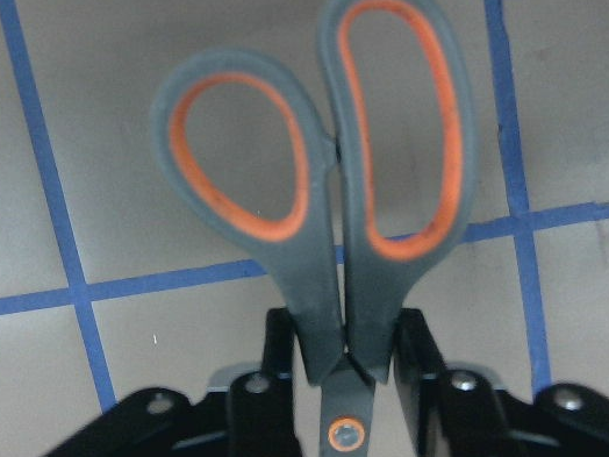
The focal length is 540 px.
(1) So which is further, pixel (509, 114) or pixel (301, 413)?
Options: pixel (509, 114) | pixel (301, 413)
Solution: pixel (301, 413)
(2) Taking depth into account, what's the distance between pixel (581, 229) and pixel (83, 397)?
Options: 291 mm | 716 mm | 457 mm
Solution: 291 mm
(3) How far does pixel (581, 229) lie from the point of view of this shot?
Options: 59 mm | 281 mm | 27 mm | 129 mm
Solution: 281 mm
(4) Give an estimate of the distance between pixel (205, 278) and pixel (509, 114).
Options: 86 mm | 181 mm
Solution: 181 mm
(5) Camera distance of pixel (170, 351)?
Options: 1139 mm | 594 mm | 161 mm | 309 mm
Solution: 309 mm
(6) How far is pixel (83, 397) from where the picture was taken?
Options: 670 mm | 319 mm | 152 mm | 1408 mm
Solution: 319 mm
